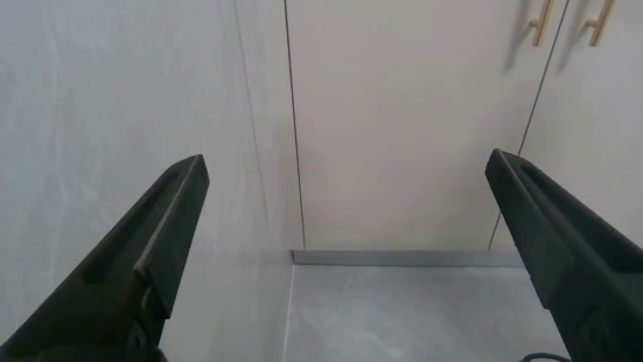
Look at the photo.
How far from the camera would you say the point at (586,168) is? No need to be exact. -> 71 cm
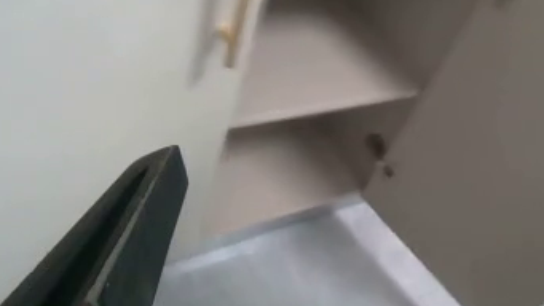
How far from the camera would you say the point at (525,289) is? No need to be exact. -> 82 cm
